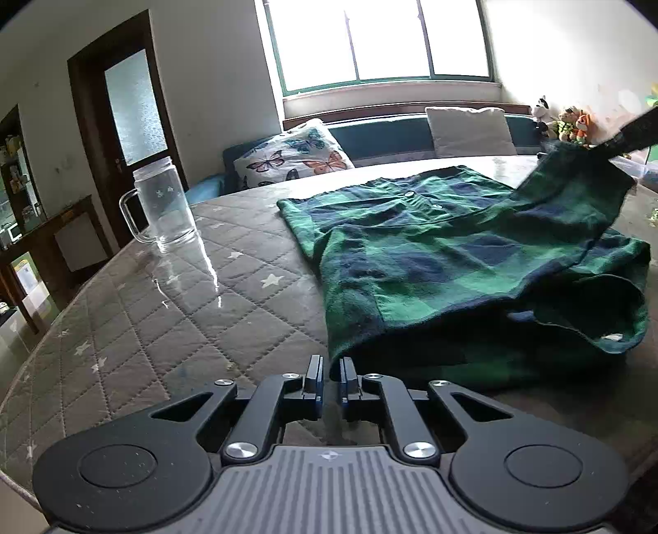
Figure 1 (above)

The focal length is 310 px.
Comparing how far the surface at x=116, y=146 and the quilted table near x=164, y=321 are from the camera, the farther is the surface at x=116, y=146.
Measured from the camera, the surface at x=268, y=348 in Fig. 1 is 221 mm away.
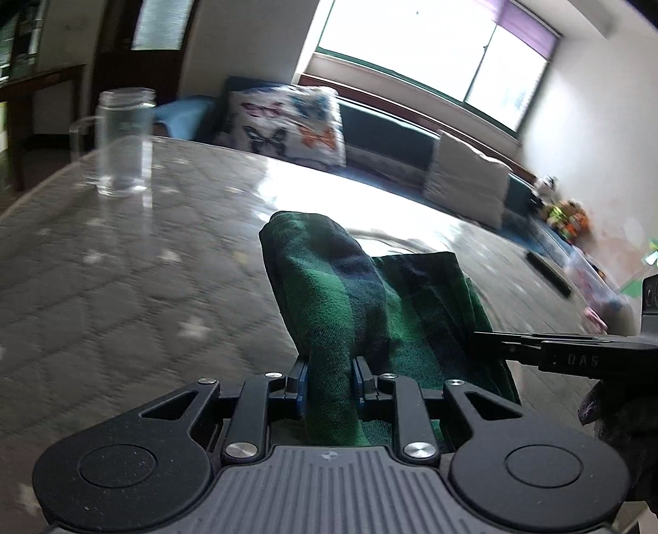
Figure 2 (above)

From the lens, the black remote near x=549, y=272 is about 608 mm away.
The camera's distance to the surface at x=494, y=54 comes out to 1847 mm.
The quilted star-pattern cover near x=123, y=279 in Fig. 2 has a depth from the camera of 245 mm.
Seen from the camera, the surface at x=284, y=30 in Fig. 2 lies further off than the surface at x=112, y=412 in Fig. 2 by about 1214 mm.
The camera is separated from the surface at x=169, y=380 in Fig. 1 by 206 mm.
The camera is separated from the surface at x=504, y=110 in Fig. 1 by 1955 mm.
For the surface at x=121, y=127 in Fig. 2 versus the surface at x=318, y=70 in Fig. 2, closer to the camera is the surface at x=121, y=127 in Fig. 2.
